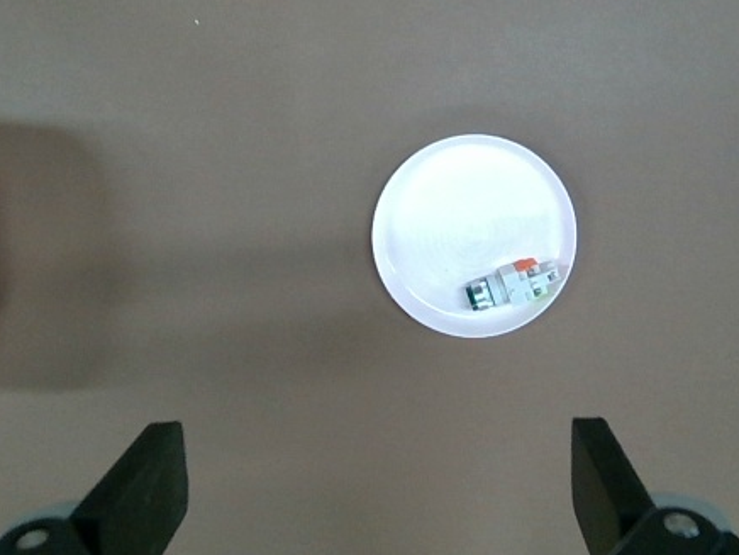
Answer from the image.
### Do I correct left or right to get aligned with the pale pink plate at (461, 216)?
[a] right
[b] left
[a] right

### What distance is the pale pink plate from the camera at?
[a] 40 centimeters
[b] 60 centimeters
[c] 92 centimeters
[b] 60 centimeters

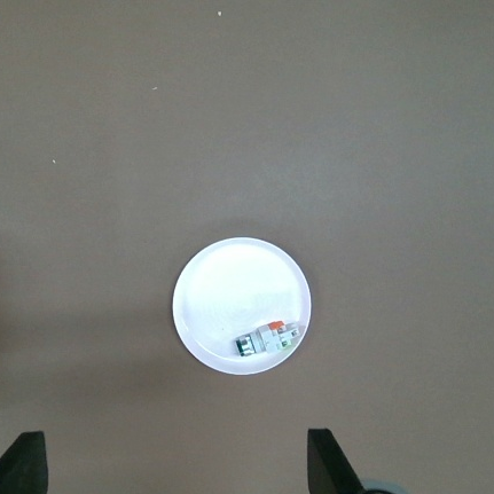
### Do I correct left or right to get aligned with the pale pink plate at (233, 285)?
[a] left
[b] right
[b] right

### What distance is the pale pink plate from the camera at?
[a] 43 centimeters
[b] 60 centimeters
[b] 60 centimeters

